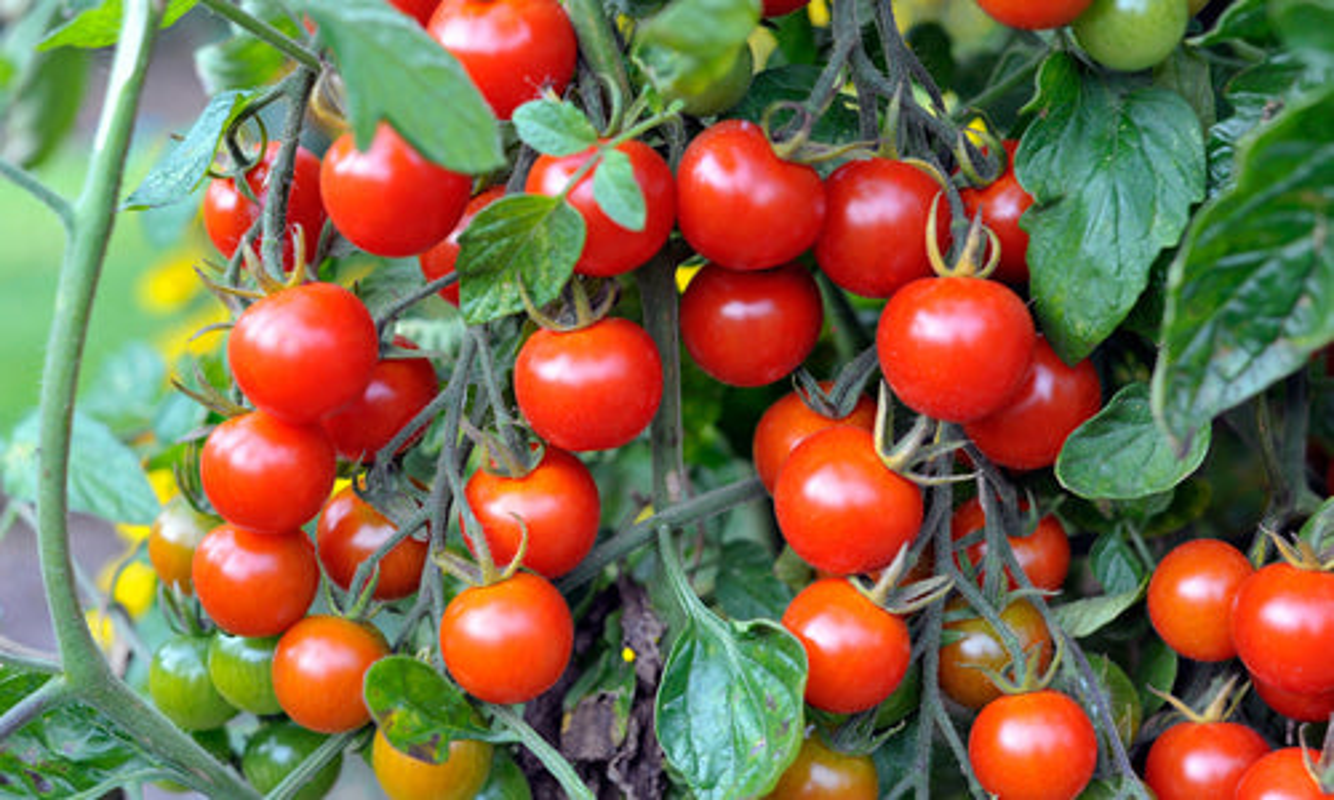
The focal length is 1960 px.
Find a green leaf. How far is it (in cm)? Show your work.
Location: (1103, 196)
Edges: (1076, 361), (1121, 78)
Size in the image = sqrt((1121 - 1076)^2 + (361 - 78)^2) = 287 px
Real size ≈ 5.5 cm
Distance = focal length * real size / size in the image = 1960 * 5.5 / 287 = 37.6 cm
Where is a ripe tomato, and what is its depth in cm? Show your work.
Location: (844, 502)
Edges: (796, 449), (892, 558)
Size in the image = sqrt((892 - 796)^2 + (558 - 449)^2) = 145 px
Real size ≈ 2.8 cm
Distance = focal length * real size / size in the image = 1960 * 2.8 / 145 = 37.8 cm
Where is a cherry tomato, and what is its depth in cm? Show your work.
Location: (956, 345)
Edges: (876, 345), (1031, 348)
Size in the image = sqrt((1031 - 876)^2 + (348 - 345)^2) = 155 px
Real size ≈ 2.9 cm
Distance = focal length * real size / size in the image = 1960 * 2.9 / 155 = 36.7 cm
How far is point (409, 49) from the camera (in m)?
0.33
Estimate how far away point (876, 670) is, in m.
0.38
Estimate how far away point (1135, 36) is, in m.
0.37
